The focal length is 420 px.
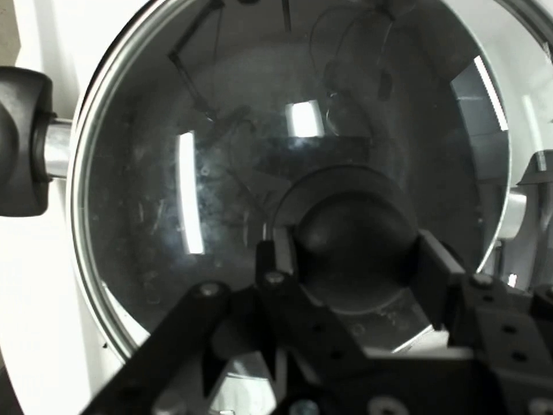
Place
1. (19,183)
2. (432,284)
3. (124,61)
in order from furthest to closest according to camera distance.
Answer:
(19,183)
(124,61)
(432,284)

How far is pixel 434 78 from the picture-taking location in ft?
0.688

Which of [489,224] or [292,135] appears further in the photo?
[489,224]

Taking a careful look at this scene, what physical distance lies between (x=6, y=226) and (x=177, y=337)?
331 millimetres

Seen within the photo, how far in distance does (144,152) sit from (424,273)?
0.145m

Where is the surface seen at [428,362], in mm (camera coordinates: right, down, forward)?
(34, 35, 96)

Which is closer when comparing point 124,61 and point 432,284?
point 432,284

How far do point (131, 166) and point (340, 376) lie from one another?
0.168m

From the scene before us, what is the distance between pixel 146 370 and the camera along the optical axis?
0.089 meters

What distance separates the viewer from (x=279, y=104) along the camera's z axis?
0.678 feet

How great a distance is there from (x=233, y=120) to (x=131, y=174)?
0.196 ft

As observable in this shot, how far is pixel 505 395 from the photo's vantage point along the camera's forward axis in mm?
76

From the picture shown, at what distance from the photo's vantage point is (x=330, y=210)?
0.158 metres

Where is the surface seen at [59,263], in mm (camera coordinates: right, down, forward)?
(-189, 49, 367)

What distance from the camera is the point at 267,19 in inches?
7.79

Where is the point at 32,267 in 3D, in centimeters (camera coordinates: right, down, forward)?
(-21.4, 5.3, 36.8)

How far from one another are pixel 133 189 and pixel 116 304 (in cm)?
6.1

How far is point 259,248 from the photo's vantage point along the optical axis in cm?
15.2

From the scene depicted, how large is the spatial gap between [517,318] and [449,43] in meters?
0.150

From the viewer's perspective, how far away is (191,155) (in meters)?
0.210

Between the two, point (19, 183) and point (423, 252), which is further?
point (19, 183)

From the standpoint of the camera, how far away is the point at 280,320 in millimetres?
105

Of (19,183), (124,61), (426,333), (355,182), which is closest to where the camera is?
(355,182)
